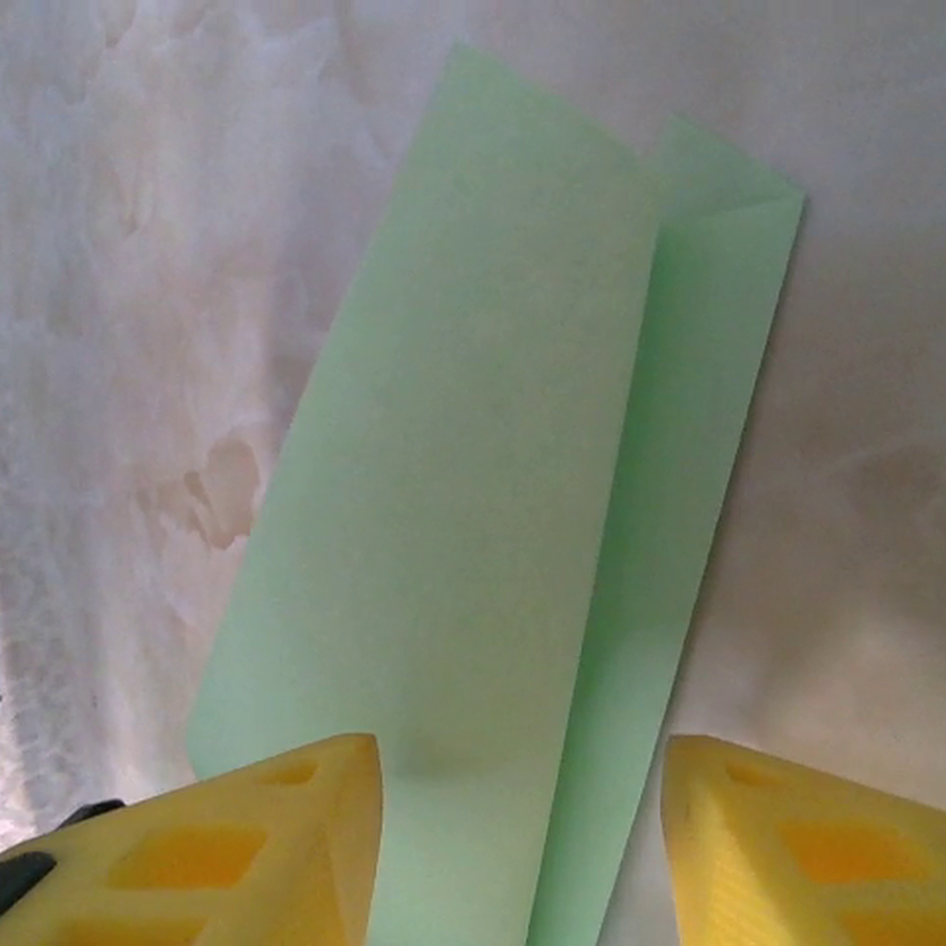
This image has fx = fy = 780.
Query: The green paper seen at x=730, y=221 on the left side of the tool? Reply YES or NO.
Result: NO
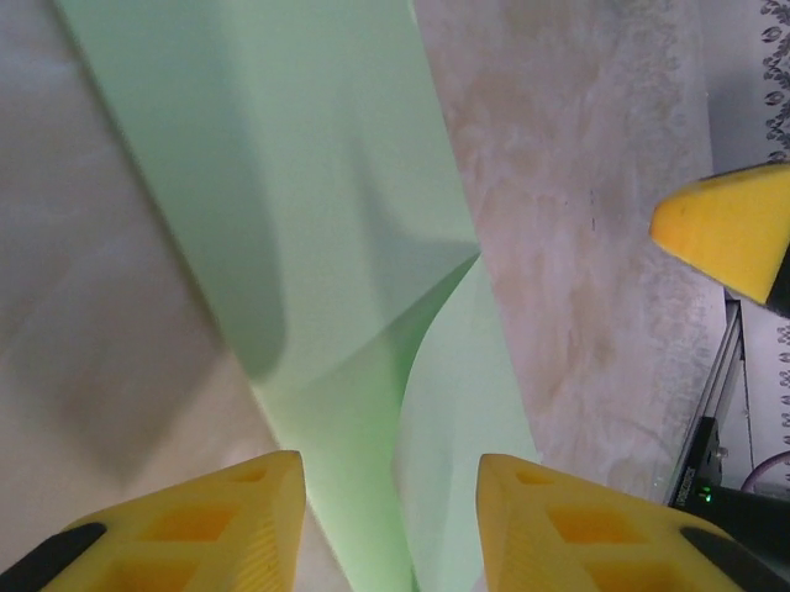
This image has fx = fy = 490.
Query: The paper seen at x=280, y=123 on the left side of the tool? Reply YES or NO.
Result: YES
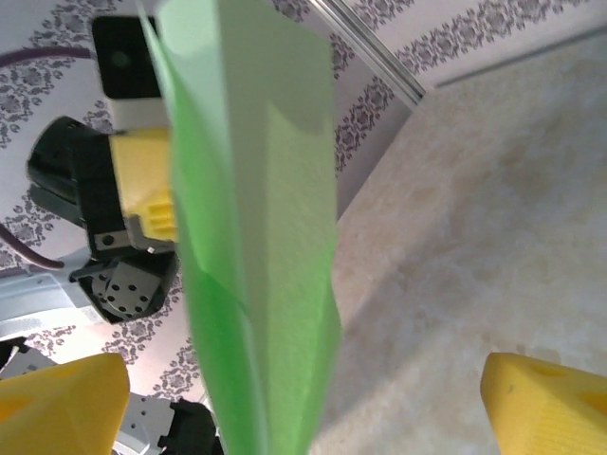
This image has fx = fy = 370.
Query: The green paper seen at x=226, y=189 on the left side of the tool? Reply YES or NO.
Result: YES
